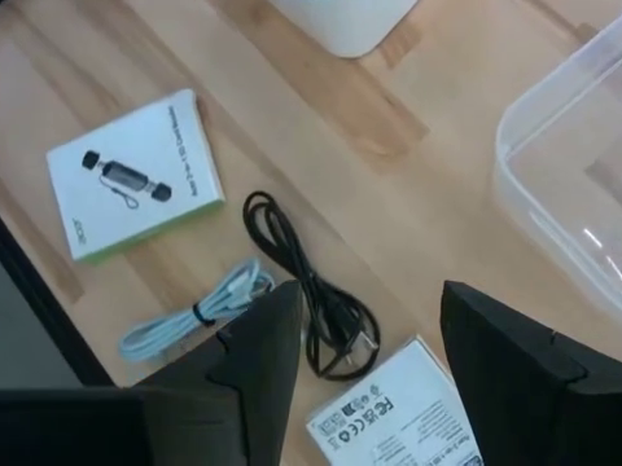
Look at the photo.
How much left-right adjustment before the fingers are lined up with the white printed packet at (399, 408)? Report lengths in mm.
Answer: 24 right
what sideways move puts the gripper in line with the green-edged card at (139, 165)? Report lengths in mm.
Answer: 148 left
I'm the arm. In my wrist camera, how far is the white printed packet at (399, 408) above or below where I'm pointing? Report lengths in mm.
Answer: 120 down
Given the gripper's current pointing direction, how far ahead of the fingertips is the green-edged card at (139, 165)? Report lengths in mm. Leave out the unit.
Answer: 191
